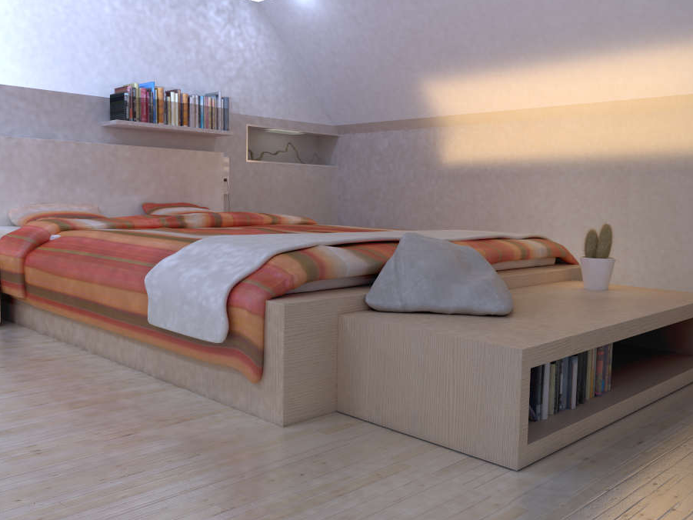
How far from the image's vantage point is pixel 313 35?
5.39 m

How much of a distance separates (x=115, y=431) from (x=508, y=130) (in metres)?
3.79

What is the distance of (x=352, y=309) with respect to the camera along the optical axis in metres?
2.13

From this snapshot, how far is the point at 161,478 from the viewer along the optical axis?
1.60 metres

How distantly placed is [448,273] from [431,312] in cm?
14

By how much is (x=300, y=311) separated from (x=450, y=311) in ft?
1.54

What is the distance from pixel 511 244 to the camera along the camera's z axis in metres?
2.99

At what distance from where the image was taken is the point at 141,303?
2.45 metres

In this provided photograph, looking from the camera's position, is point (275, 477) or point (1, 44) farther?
point (1, 44)

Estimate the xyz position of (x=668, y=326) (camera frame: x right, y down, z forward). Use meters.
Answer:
(1.33, 0.28, 2.79)

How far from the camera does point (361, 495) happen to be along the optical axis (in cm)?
152

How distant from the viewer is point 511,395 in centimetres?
166

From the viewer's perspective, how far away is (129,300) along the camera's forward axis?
2501 millimetres

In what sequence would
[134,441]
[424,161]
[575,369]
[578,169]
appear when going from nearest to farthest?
[134,441], [575,369], [578,169], [424,161]

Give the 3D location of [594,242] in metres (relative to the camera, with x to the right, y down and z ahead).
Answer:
(1.03, -0.07, 2.80)

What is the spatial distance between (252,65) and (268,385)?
13.1 feet

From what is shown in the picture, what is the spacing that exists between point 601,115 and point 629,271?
1.04 metres

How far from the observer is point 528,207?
483cm

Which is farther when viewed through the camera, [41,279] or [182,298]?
[41,279]

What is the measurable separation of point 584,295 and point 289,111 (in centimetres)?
370

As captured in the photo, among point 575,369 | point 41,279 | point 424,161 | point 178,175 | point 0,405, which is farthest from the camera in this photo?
point 424,161

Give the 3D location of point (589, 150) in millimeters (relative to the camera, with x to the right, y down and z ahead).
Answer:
(1613, -727, 4492)

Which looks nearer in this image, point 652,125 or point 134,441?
point 134,441
